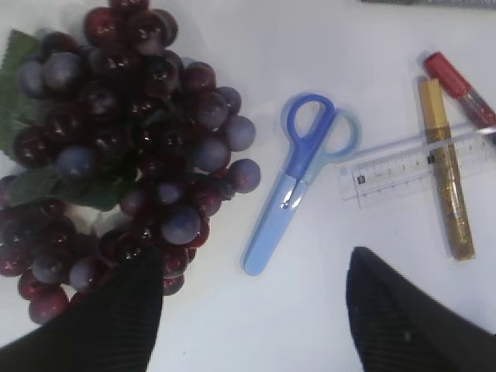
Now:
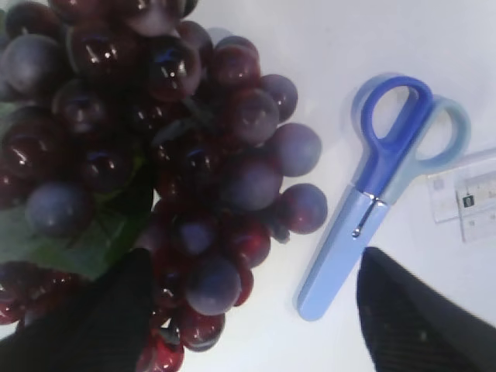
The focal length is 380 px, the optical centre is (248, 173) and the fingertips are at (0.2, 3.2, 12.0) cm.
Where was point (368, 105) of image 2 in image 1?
[291, 113]
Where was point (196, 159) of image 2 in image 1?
[172, 137]
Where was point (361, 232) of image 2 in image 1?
[288, 205]
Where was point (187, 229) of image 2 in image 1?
[163, 187]
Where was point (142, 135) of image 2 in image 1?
[133, 122]
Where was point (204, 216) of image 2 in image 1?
[174, 179]
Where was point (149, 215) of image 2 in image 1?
[135, 182]
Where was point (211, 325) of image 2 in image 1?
[178, 262]
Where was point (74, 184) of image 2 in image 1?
[90, 149]
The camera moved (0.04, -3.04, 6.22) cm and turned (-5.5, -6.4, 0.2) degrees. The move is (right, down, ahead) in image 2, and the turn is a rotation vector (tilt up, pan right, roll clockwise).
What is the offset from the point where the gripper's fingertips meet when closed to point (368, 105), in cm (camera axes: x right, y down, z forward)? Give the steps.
Same point in image 1: (291, 113)
Lens distortion: small
With the camera's turn undone = (291, 113) rotated by (5.5, 6.4, -0.2) degrees = (336, 73)
Shift in x = 336 − 368 = -32 px
Pixels from centre = 336 − 248 = 88 px
Depth = (focal length × move right − pixels from centre × move ahead) / shift = (380 × 0.04 − 88 × 6.22) / (-32) = (15.2 − 547.36) / (-32) = -532.16 / (-32) = 16.6 cm
Right of the camera = (x − centre x) × depth / focal length = (368 − 248) × 16.6 / 380 = 5.2 cm
Down from the camera = (y − centre y) × depth / focal length = (105 − 173) × 16.6 / 380 = -3.0 cm
From the fingertips = (right, down, depth) − fingertips = (5.2, -3.0, 16.6) − (0.2, 3.2, 12.0) = (5.0, -6.2, 4.6) cm
Would the fingertips close on that exact spot? no
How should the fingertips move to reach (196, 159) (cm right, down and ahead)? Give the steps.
Same point in image 1: (172, 137)
Lens distortion: small
With the camera's turn undone = (172, 137) rotated by (5.5, 6.4, -0.2) degrees = (214, 101)
Shift in y = 101 − 159 = -58 px
Pixels from centre = 101 − 173 = -72 px
Depth = (focal length × move down − pixels from centre × move ahead) / shift = (380 × (-3.04) − (-72) × 6.22) / (-58) = (-1155.2 − (-447.84)) / (-58) = -707.36 / (-58) = 12.2 cm
Right of the camera = (x − centre x) × depth / focal length = (196 − 248) × 12.2 / 380 = -1.7 cm
Down from the camera = (y − centre y) × depth / focal length = (159 − 173) × 12.2 / 380 = -0.4 cm
From the fingertips = (right, down, depth) − fingertips = (-1.7, -0.4, 12.2) − (0.2, 3.2, 12.0) = (-1.9, -3.6, 0.2) cm
Would the fingertips close on that exact spot? no
